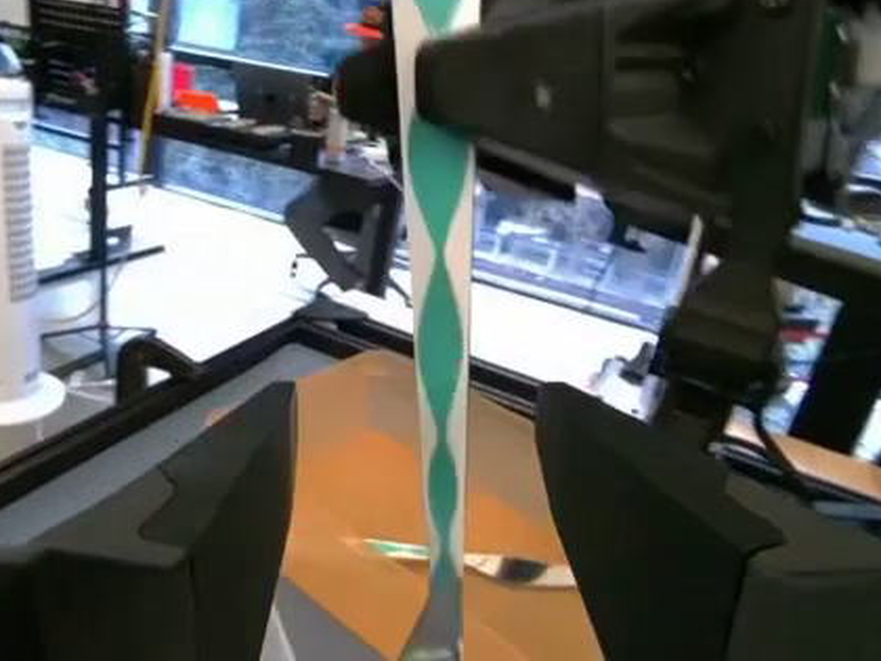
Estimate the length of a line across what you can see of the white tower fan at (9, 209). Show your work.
True size: about 95.3 cm
Edge pixels: (9, 76), (9, 424)
Apparent size = 424 - 76 = 348 px
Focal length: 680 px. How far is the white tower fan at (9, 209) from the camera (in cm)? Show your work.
Distance from the camera = focal length * true size / apparent size = 680 * 95.3 / 348 = 186.2 cm
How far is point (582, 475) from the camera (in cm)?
8.9
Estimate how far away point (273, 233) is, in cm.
360.3
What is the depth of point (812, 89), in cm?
12.1
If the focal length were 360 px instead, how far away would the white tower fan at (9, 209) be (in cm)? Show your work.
Distance from the camera = focal length * true size / apparent size = 360 * 95.3 / 348 = 98.6 cm
